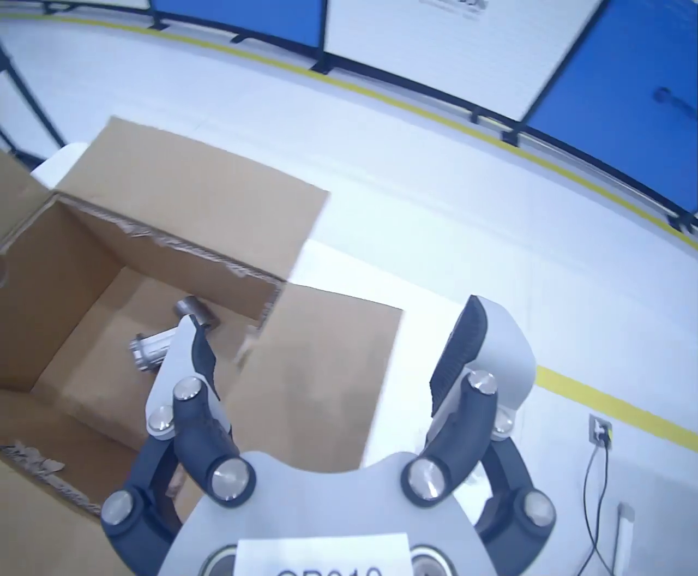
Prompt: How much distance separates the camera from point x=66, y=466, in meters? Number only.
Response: 0.21

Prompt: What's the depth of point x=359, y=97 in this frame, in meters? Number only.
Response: 1.78

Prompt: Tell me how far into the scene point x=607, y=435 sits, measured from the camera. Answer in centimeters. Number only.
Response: 98

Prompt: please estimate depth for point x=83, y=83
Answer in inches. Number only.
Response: 59

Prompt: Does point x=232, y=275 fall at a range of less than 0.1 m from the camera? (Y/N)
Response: N

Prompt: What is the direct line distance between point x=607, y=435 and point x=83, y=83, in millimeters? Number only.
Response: 3400

